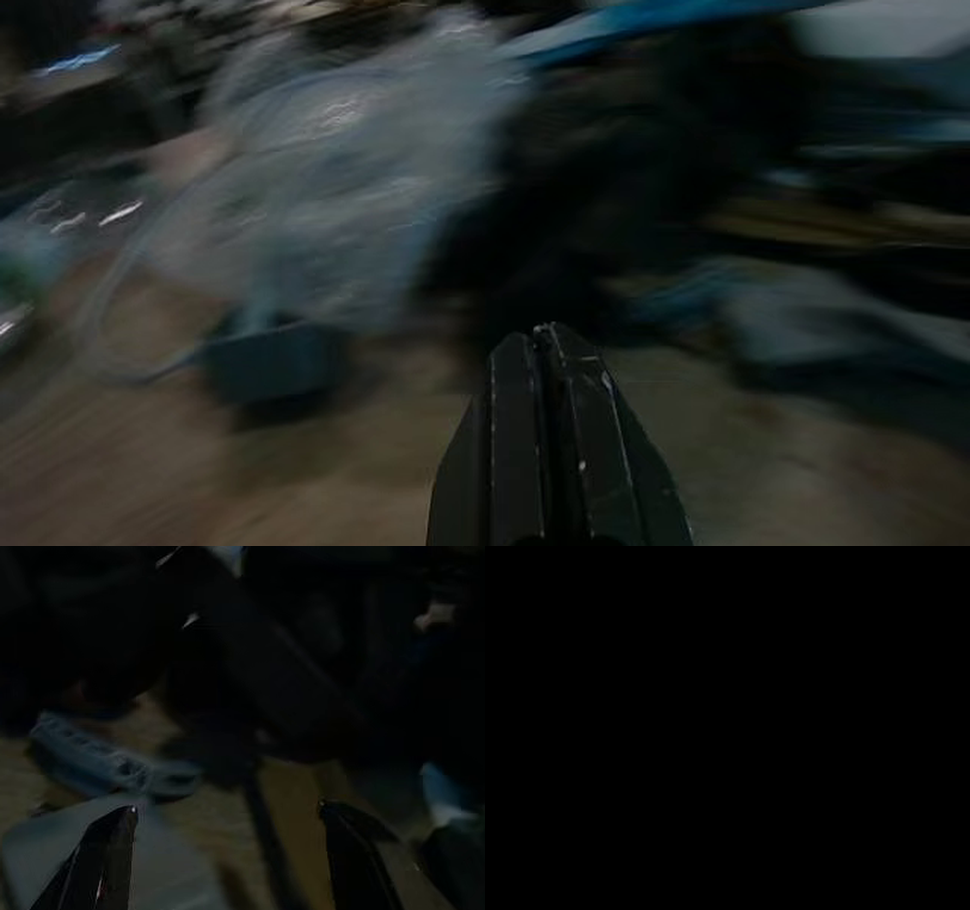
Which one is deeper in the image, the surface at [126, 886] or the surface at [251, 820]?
The surface at [251, 820].
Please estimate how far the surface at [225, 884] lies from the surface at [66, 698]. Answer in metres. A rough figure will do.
About 0.09 metres.
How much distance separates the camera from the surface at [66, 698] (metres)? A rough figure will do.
About 0.17 metres.
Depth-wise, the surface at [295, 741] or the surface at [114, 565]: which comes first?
The surface at [114, 565].
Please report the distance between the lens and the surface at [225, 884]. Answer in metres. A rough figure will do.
About 0.14 metres.
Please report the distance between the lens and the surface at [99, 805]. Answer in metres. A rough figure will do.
About 0.14 metres.
